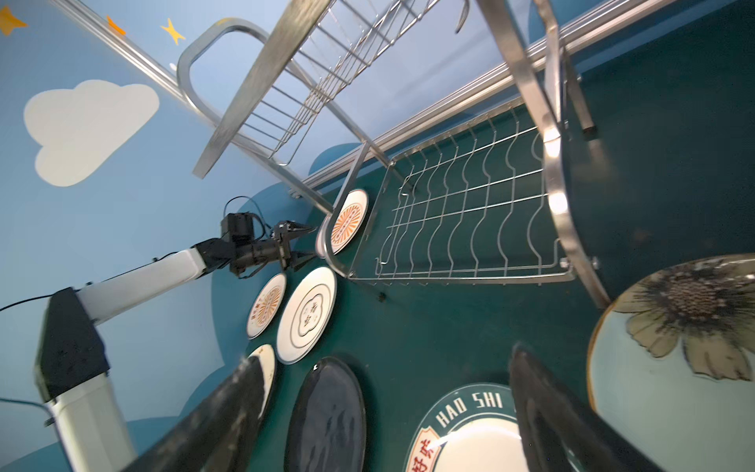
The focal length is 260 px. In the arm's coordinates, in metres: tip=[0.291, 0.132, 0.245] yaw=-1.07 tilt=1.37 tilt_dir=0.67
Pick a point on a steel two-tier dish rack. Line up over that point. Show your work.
Steel two-tier dish rack: pixel (470, 212)
Where the gripper would land: (574, 467)
Gap right in the image ≈ -0.002 m
Gap up in the image ≈ 0.285 m
Image right, in the arm's axes = (cos(yaw), sin(yaw)) = (cos(-1.07), sin(-1.07)) = (0.480, -0.877)
Image up, in the arm's axes = (-sin(yaw), cos(yaw)) = (0.877, 0.480)
Move = gap right · image right + gap up · image up = -0.002 · (0.480, -0.877) + 0.285 · (0.877, 0.480) = (0.249, 0.139) m
Goal = tip + move = (0.291, 0.132) + (0.249, 0.139) = (0.540, 0.271) m
Distance to move = √(0.249² + 0.139²) = 0.285 m
Lined up before the move (within 0.02 m)? 0.285 ≥ 0.02, so no
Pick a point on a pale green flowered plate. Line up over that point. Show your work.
Pale green flowered plate: pixel (673, 368)
Where the gripper would land: (574, 467)
Gap right in the image ≈ 0.096 m
Gap up in the image ≈ 0.043 m
Image right, in the arm's axes = (cos(yaw), sin(yaw)) = (cos(-1.07), sin(-1.07)) = (0.480, -0.877)
Image up, in the arm's axes = (-sin(yaw), cos(yaw)) = (0.877, 0.480)
Move = gap right · image right + gap up · image up = 0.096 · (0.480, -0.877) + 0.043 · (0.877, 0.480) = (0.084, -0.064) m
Goal = tip + move = (0.291, 0.132) + (0.084, -0.064) = (0.375, 0.068) m
Distance to move = √(0.084² + (-0.064)²) = 0.106 m
Lined up before the move (within 0.02 m)? 0.106 ≥ 0.02, so no
